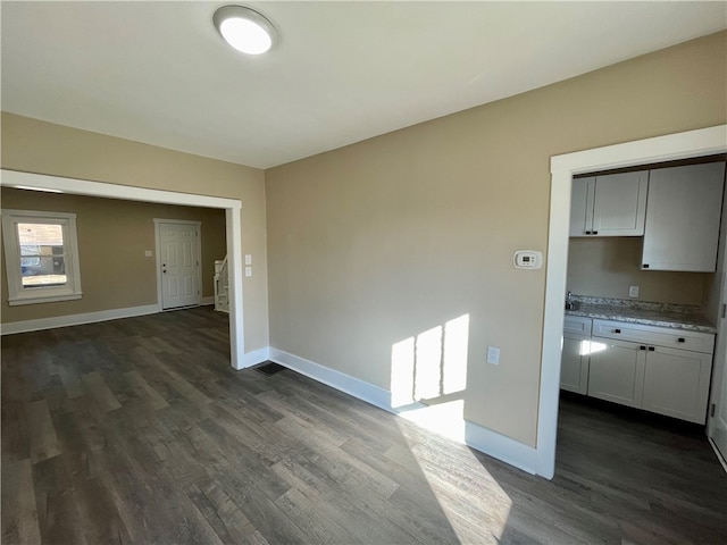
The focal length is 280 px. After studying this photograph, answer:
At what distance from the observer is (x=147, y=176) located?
2.81 m

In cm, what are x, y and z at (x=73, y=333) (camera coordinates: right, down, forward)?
(-512, 107, 498)

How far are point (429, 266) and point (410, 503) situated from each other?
1.64 meters

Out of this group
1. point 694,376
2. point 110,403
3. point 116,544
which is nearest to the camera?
point 116,544

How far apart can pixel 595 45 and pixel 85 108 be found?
130 inches

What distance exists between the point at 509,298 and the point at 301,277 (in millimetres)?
2314

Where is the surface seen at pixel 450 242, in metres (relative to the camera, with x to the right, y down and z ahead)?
(0.70, -0.24, 2.27)

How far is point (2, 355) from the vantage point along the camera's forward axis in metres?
3.92

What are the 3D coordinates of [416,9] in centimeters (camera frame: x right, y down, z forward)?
(23, -113, 121)

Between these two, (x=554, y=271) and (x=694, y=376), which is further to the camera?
(x=694, y=376)

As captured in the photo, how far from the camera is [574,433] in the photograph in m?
2.42

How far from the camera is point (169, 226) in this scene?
6.65m

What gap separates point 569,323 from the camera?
9.34 feet

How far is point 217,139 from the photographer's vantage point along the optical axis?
8.87 feet

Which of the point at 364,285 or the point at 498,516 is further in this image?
the point at 364,285

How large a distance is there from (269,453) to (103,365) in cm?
310

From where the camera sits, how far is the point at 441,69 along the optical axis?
1.63 m

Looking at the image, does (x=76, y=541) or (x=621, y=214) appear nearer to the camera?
(x=76, y=541)

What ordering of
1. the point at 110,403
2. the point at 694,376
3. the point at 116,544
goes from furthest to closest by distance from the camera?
the point at 110,403
the point at 694,376
the point at 116,544

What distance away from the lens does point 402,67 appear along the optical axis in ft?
5.29

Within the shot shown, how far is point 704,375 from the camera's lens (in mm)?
2312

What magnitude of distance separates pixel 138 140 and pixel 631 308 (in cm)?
521

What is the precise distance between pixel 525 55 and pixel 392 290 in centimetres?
185
